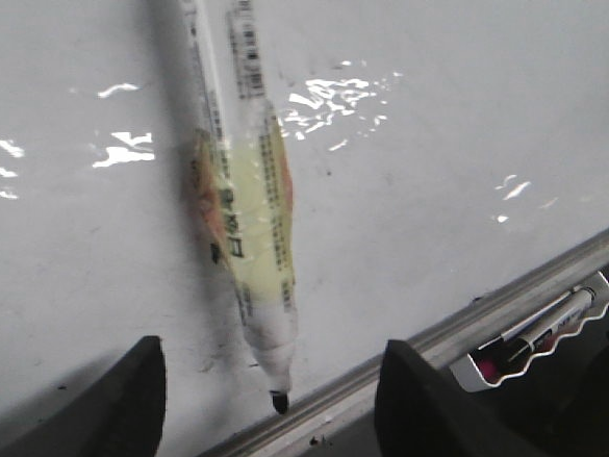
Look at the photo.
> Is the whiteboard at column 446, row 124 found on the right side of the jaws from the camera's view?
yes
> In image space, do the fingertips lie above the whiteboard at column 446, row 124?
no
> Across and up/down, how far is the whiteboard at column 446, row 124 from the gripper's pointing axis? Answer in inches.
right by 2.7 in / up by 1.6 in
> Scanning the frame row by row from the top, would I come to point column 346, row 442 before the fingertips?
no
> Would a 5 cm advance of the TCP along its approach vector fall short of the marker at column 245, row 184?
no
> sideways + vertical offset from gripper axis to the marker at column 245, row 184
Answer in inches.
left by 0.3 in / up by 1.5 in
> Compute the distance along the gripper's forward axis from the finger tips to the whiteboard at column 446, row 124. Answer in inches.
4.0 in
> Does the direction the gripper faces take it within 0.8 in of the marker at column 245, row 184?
no
